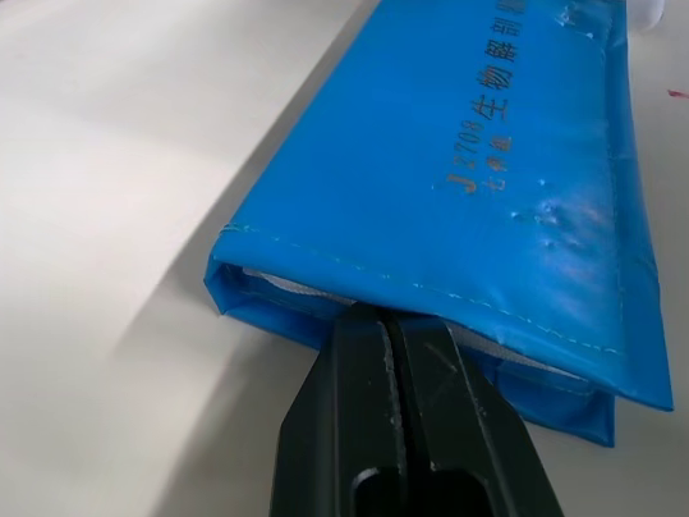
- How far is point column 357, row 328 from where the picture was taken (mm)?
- In this image, the depth of point column 357, row 328 is roughly 81 mm.
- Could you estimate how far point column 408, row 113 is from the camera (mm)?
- Point column 408, row 113 lies at roughly 123 mm from the camera.
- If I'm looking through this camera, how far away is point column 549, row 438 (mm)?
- Point column 549, row 438 has a depth from the camera of 98 mm.
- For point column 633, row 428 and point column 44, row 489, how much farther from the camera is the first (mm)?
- The additional distance from the camera to point column 633, row 428, beyond point column 44, row 489, is 25 mm.
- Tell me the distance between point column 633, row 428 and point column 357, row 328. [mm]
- The distance from point column 633, row 428 to point column 357, row 328 is 64 mm.
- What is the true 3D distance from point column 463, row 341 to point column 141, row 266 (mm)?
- The segment joining point column 463, row 341 and point column 141, row 266 has a length of 68 mm.
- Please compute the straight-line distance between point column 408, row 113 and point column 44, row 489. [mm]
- Point column 408, row 113 and point column 44, row 489 are 106 mm apart.
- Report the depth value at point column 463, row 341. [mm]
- Along the camera's viewing axis, point column 463, row 341 is 89 mm out.
